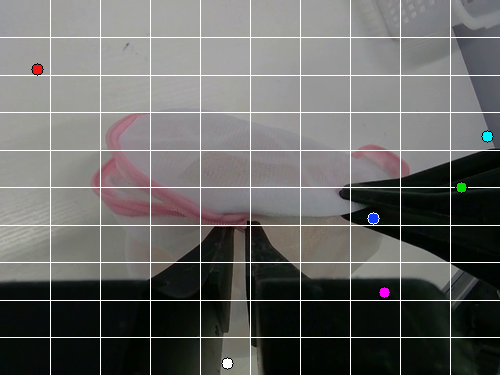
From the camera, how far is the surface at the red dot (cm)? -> Depth: 22.3 cm.
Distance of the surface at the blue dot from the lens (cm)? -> It's 13.6 cm away.
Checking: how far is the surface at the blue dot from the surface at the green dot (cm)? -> Around 3.7 cm.
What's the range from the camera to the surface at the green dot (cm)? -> It's about 12.5 cm away.
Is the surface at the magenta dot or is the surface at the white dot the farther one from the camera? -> I think the surface at the white dot.
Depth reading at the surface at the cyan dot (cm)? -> Roughly 56.0 cm from the viewpoint.
